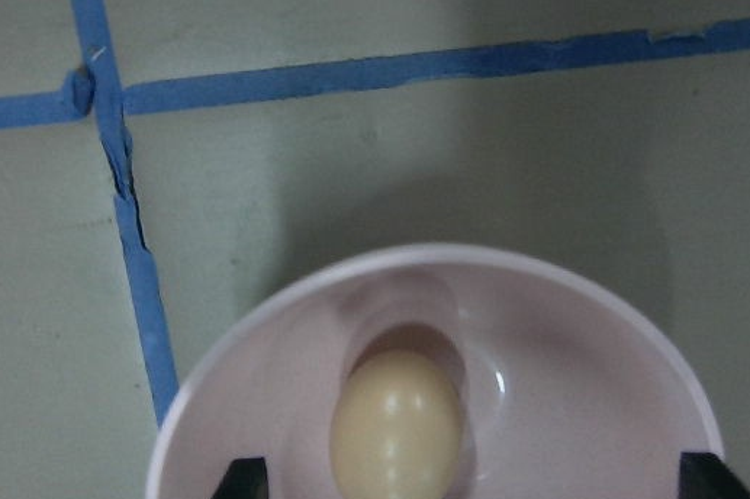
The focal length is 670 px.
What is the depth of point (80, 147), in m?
0.22
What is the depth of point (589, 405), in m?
0.21
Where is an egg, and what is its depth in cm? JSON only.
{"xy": [398, 422], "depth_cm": 20.2}
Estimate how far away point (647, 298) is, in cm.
23.9
